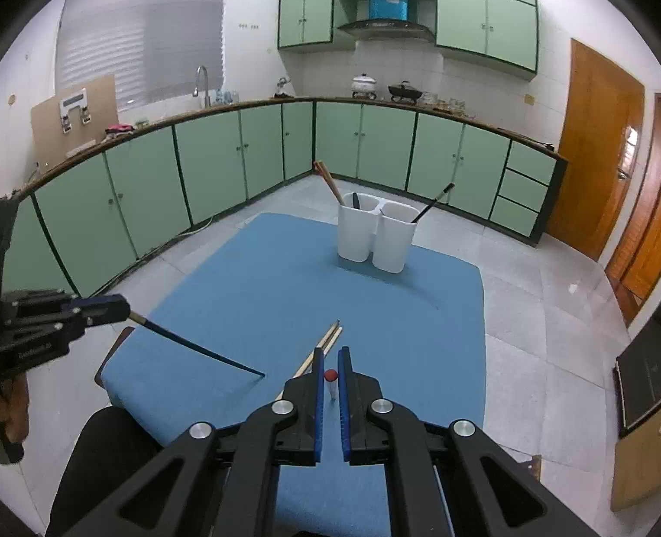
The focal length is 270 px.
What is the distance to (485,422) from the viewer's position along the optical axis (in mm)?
712

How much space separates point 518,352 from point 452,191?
138.4 centimetres

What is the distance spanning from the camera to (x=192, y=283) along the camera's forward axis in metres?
0.484

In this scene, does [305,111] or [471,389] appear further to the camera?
[305,111]

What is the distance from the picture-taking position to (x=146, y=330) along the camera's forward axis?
38.3 centimetres

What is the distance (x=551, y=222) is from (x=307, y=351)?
269.3cm

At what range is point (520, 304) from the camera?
1190 mm

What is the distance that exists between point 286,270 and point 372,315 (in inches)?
7.73

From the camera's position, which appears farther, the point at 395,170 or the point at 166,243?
the point at 395,170

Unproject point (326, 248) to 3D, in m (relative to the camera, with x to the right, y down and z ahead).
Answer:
(-0.009, -0.043, 0.586)

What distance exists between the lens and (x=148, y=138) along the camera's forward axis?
41.94 inches

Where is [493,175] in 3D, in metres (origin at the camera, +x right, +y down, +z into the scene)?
(1.210, -0.717, 1.637)

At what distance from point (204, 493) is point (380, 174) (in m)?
2.353

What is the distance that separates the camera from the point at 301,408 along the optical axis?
8.0cm

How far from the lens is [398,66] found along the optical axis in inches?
76.64

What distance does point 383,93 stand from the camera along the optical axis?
2187 millimetres

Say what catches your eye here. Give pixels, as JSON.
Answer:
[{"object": "dark chopstick", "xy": [200, 347]}]

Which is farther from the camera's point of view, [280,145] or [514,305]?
[280,145]
